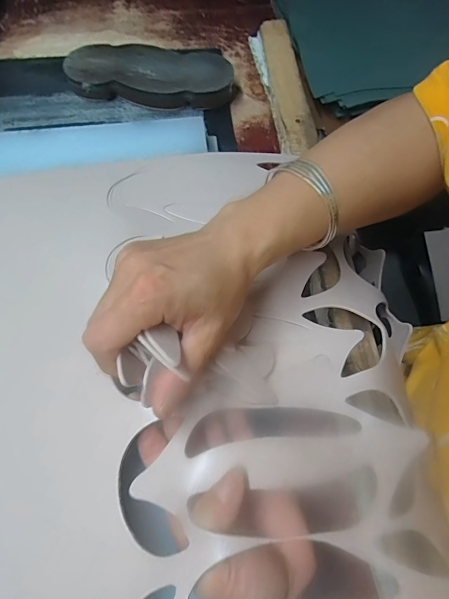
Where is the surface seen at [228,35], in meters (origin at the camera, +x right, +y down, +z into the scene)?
(0.005, -0.368, 0.521)

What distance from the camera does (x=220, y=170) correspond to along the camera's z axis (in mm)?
360

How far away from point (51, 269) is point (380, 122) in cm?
32.4

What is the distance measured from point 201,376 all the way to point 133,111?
14.10 inches

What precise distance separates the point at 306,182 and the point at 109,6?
51.2 centimetres

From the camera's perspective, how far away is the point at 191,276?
196 mm

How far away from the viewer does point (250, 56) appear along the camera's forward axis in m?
0.502

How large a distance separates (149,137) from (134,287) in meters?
0.252

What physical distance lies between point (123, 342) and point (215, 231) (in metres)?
0.087

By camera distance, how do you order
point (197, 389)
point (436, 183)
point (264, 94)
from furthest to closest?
point (264, 94) → point (436, 183) → point (197, 389)

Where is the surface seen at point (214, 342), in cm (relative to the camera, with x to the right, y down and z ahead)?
(-0.6, 2.4, 21.0)

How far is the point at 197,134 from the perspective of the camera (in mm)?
383

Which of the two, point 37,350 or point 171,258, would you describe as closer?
point 171,258

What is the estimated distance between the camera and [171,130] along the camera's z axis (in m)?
0.384

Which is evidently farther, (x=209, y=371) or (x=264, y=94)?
(x=264, y=94)

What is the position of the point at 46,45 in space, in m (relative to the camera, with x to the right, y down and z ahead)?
(-0.240, -0.342, 0.503)

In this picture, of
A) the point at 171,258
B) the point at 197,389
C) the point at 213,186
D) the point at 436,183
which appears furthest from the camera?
the point at 213,186

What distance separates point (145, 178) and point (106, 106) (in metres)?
0.166

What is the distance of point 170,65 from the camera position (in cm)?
44.4

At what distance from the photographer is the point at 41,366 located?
1.227ft

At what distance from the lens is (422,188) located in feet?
0.834

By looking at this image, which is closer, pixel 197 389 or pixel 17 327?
pixel 197 389

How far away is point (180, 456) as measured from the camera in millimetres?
202
